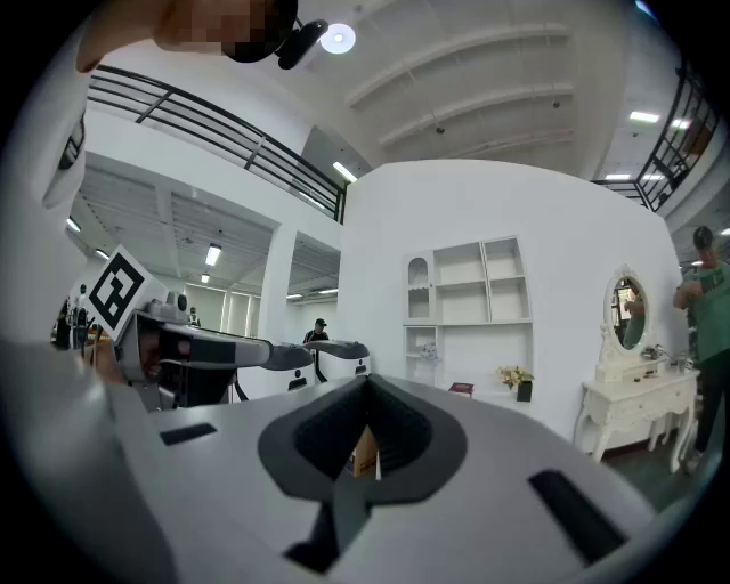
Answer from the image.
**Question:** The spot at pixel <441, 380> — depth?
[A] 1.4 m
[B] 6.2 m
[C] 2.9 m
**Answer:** [A] 1.4 m

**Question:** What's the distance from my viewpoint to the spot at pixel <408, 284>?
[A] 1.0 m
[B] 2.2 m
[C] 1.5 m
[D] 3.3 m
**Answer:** [C] 1.5 m

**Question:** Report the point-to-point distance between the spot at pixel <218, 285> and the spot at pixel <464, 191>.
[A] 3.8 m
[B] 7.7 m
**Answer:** [B] 7.7 m

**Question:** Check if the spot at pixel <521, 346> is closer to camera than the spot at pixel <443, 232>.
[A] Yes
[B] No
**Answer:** [A] Yes

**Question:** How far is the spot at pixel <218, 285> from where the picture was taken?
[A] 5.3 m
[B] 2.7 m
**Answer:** [A] 5.3 m

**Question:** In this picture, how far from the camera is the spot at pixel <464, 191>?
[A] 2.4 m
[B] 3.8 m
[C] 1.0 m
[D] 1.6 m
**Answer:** [D] 1.6 m

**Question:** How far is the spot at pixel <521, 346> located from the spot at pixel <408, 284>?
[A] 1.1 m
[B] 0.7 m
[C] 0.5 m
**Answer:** [A] 1.1 m

